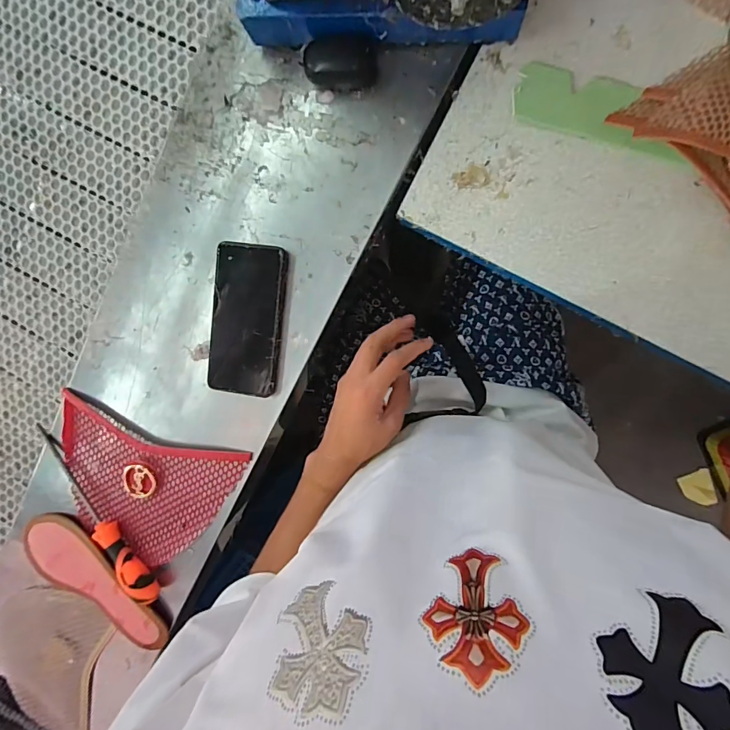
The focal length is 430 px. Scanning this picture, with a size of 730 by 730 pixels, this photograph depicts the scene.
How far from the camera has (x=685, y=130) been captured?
1.199 ft

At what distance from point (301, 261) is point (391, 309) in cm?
22.7

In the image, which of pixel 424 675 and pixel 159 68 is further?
pixel 159 68

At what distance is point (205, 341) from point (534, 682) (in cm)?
43.6

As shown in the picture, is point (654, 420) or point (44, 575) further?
point (654, 420)

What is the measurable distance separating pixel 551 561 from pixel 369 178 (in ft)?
1.247

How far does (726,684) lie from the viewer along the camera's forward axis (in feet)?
0.519

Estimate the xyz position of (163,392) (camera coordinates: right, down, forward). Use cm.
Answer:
(-23.8, 3.3, 50.5)

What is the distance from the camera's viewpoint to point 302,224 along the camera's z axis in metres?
0.457

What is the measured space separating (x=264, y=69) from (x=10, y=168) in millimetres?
347

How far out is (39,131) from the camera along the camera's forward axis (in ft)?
1.696

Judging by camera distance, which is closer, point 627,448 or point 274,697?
point 274,697

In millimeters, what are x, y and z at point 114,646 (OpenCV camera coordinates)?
(-318, 356, 540)

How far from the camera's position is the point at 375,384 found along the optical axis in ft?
1.333

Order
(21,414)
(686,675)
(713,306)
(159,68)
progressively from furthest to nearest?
(21,414) > (159,68) > (713,306) > (686,675)

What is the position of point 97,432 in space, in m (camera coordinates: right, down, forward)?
(-0.321, 0.081, 0.510)

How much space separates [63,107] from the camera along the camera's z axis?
50.8cm

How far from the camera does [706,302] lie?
0.414 meters

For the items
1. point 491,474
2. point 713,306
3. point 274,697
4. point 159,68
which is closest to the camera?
point 274,697

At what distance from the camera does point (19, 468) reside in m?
0.561

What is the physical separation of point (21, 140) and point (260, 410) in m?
0.446

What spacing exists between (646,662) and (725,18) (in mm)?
517

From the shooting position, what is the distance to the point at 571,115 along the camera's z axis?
0.407 metres
